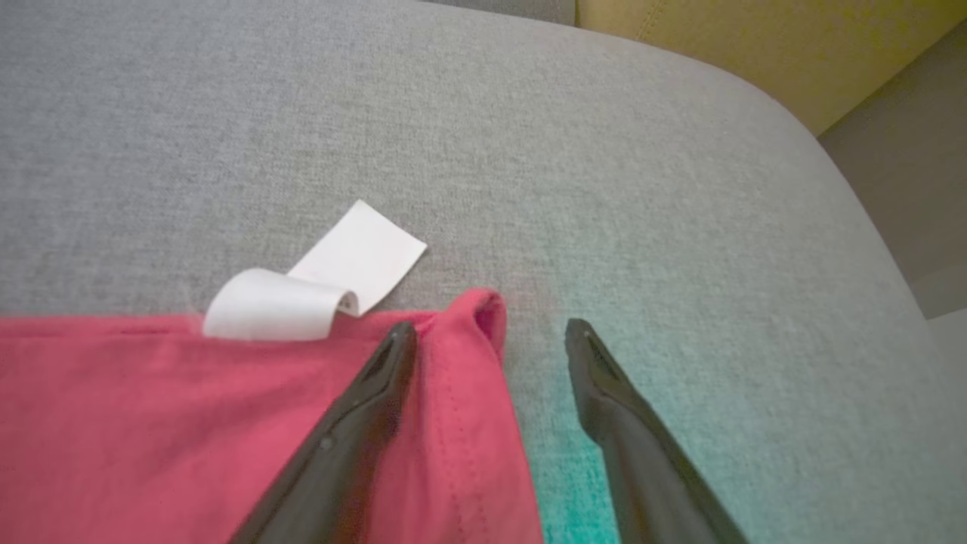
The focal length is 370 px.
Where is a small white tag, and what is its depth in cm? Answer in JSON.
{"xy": [317, 290], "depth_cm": 8.8}
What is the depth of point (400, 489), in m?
0.083
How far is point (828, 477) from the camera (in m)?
0.118
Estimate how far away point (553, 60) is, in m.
0.184
